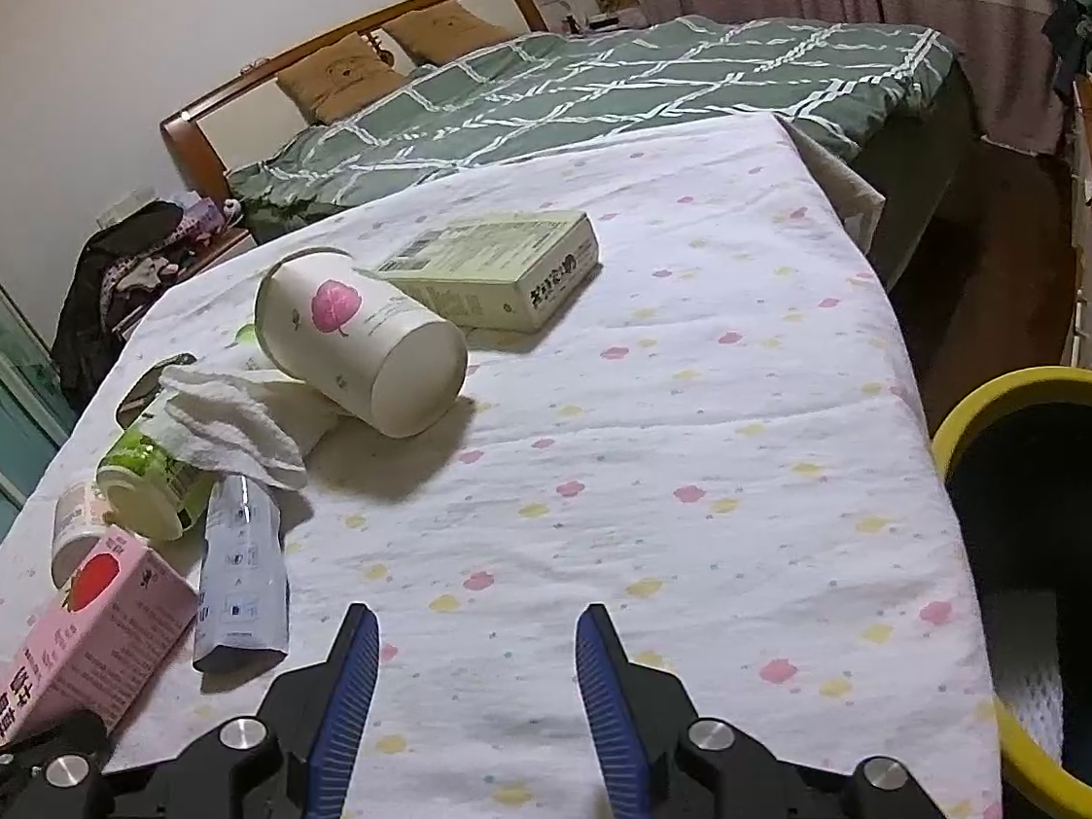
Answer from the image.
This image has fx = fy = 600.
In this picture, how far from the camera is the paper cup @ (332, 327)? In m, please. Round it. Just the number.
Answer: 0.24
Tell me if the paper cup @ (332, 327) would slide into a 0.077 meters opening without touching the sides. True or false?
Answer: True
